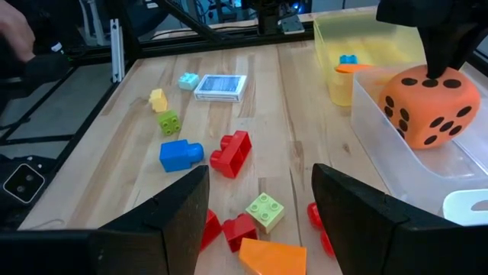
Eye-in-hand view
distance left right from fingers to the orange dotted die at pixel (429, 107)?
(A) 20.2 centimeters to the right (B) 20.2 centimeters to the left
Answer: (A) 20.2 centimeters to the right
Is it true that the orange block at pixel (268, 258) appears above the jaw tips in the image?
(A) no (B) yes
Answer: (A) no
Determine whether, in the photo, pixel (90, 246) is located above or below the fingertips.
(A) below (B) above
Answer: (A) below
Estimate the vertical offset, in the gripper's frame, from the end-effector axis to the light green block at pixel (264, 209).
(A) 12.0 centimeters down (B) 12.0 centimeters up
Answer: (A) 12.0 centimeters down
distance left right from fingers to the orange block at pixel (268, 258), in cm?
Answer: 1.4 centimeters to the right
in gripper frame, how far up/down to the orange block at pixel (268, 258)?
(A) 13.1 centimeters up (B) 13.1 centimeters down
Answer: (B) 13.1 centimeters down
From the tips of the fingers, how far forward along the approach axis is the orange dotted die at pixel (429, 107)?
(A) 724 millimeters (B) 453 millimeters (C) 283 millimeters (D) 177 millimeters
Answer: (D) 177 millimeters
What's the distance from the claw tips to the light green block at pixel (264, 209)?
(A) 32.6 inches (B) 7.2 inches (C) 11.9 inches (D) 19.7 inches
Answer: (B) 7.2 inches
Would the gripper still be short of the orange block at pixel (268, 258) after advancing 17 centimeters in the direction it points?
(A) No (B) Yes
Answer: (A) No
